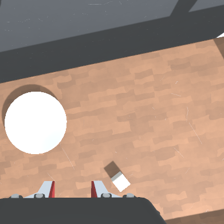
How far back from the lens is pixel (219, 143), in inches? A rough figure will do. It's 20 in away.
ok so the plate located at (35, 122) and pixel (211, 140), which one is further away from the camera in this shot Pixel (211, 140) lies farther out.
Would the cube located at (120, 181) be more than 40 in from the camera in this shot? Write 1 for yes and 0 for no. 0
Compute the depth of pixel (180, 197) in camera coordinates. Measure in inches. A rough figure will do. Around 19 in.
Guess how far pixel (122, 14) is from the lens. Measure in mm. Pixel (122, 14) sits about 543 mm away.
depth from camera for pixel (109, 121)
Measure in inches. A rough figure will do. Estimated at 18 in.
